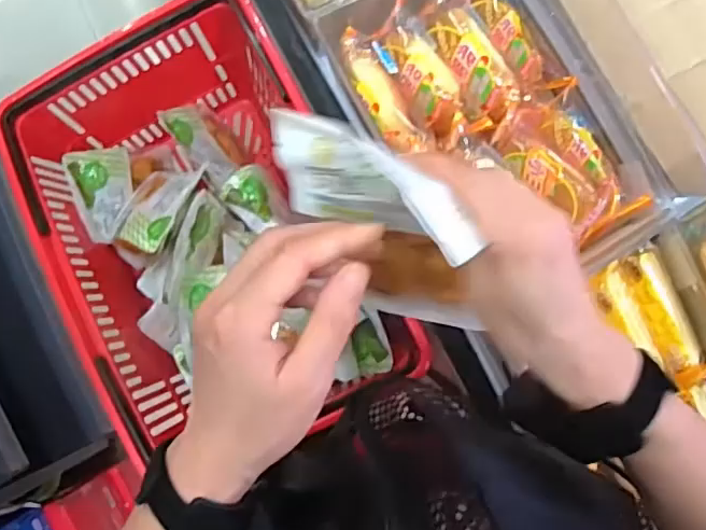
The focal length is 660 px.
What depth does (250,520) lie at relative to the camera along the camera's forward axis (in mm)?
278

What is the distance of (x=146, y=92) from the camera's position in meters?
0.775

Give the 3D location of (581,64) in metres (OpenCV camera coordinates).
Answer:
(0.211, -0.184, 0.565)

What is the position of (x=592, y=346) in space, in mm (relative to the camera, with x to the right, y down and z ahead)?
(119, 41, 312)

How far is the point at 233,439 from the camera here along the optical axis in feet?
0.927

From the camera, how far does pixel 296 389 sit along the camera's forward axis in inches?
11.07

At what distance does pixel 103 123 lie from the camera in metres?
0.793

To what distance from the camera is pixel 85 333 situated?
66.3cm

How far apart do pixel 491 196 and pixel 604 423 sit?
0.132 meters

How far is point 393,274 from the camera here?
1.307 ft

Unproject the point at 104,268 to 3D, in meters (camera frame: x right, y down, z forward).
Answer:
(-0.296, 0.005, 0.753)

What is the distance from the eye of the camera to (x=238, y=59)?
820 mm

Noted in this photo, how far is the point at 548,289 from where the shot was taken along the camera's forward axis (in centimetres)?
30.9
